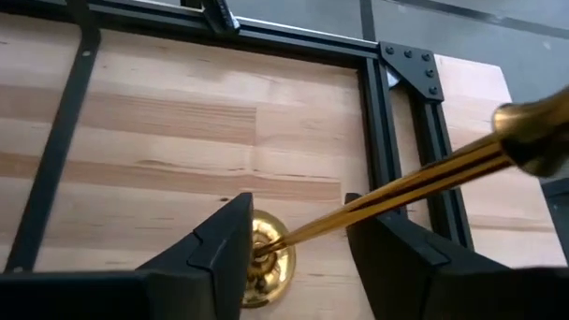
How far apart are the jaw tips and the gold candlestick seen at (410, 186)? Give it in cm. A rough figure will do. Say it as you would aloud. five centimetres
